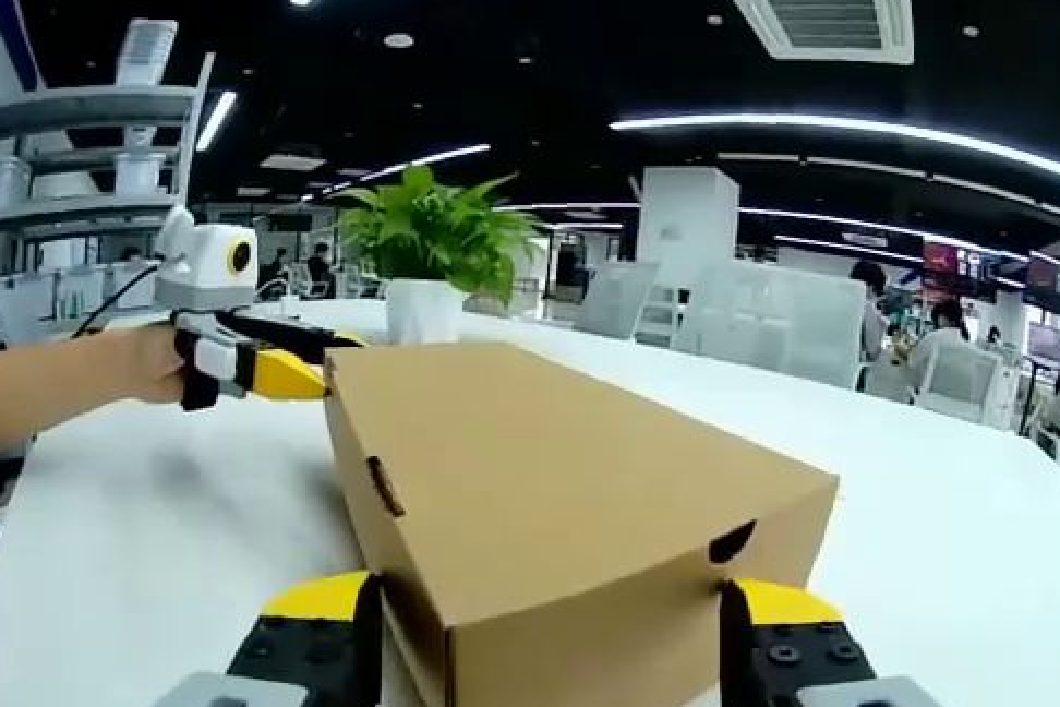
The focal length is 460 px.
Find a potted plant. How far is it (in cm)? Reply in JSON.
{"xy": [441, 238], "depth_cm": 73.2}
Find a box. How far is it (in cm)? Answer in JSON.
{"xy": [537, 509], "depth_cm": 11.4}
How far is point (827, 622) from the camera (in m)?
0.072
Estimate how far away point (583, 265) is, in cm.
507.6
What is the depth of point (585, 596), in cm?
8.5
